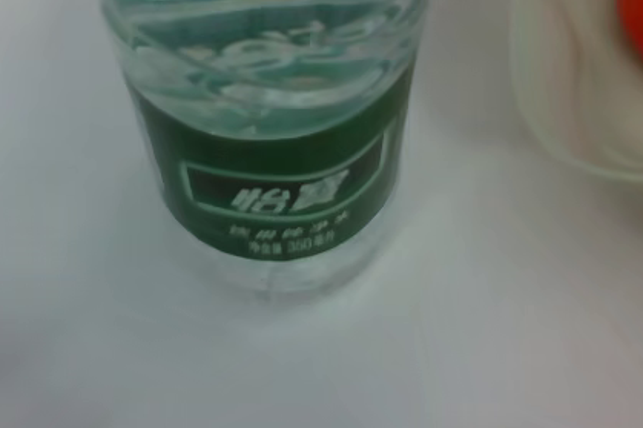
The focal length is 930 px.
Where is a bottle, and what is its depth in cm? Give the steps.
Location: (261, 91)
Endpoints: (112, 42), (419, 42)
Size in the image = 419 − 112 = 307 px
Real size ≈ 5.5 cm
Distance from the camera = focal length × real size ÷ size in the image = 930 × 5.5 ÷ 307 = 16.7 cm
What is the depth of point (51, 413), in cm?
22.8
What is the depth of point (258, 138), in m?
0.165
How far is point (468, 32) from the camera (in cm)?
27.2
